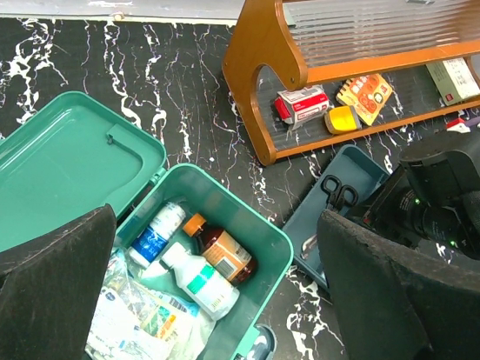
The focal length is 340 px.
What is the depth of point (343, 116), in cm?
55.7
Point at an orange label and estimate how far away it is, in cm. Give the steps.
Position in the image: (229, 257)
Edges: (213, 243), (241, 269)
Span in pixels = √((241 − 213)² + (269 − 243)²) = 38 px
True span ≈ 4.5 cm
Distance from the camera = focal length × true span ÷ span in pixels = 340 × 4.5 ÷ 38 = 40.3 cm
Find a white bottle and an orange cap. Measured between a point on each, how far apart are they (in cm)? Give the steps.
White bottle: at (198, 278), depth ≈ 39.2 cm
Orange cap: at (196, 222), depth ≈ 42.4 cm
Difference across the image ≈ 6.1 cm
Depth difference = 42.4 − 39.2 = 3.2 cm
Distance = √(difference across the image² + depth difference²) = √(6.1² + 3.2²) = 6.9 cm
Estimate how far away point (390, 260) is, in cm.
8.8
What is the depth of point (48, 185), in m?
0.36
